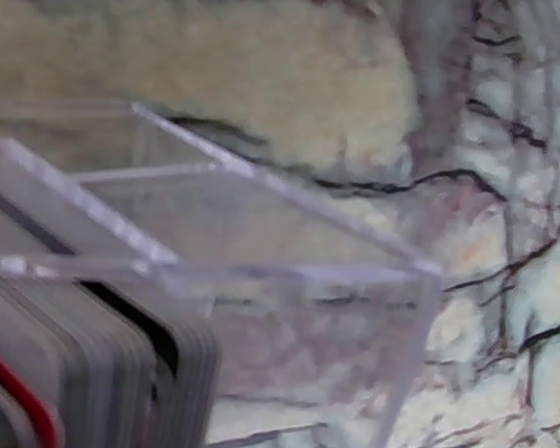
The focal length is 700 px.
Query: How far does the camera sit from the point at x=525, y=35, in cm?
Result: 16.5
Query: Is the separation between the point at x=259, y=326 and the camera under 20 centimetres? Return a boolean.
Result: true
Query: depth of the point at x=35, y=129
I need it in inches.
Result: 4.7
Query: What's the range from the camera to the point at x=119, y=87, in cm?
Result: 12.4
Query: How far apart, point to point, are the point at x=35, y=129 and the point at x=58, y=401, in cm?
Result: 6.8
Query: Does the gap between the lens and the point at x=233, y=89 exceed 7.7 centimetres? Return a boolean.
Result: true
